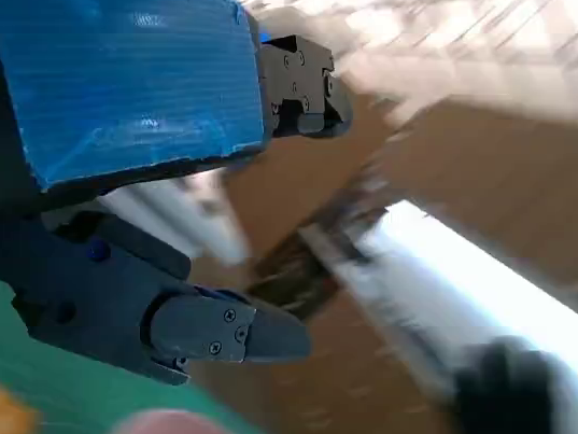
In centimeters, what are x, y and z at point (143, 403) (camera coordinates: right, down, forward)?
(-14.9, 19.2, 42.2)

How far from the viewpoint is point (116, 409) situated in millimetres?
385

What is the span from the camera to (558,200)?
6.788 ft

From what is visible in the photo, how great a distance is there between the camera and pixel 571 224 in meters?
1.94

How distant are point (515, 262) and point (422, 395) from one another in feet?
2.51

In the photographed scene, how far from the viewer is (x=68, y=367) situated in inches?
14.82

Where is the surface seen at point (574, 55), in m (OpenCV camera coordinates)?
(1.792, -1.015, 2.736)

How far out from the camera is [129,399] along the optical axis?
1.344 feet

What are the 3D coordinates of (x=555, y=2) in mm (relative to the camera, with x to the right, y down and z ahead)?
(1658, -1332, 2709)

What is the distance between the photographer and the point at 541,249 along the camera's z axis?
196.7 cm

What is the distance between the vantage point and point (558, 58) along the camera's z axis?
2823mm

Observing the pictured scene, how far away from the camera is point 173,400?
0.47 m

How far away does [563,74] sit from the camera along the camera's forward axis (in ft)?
9.25
